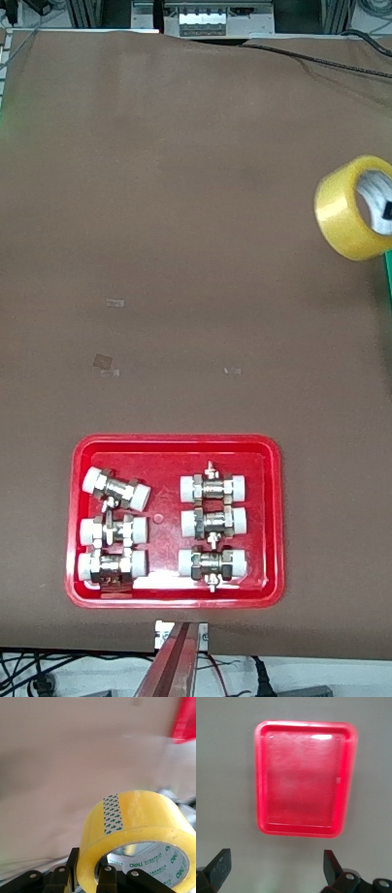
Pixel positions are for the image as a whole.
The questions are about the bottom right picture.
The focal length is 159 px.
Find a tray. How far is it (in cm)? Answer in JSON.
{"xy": [300, 778], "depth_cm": 47.2}
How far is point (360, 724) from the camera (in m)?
0.42
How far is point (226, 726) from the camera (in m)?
0.44
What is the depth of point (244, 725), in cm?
43.7
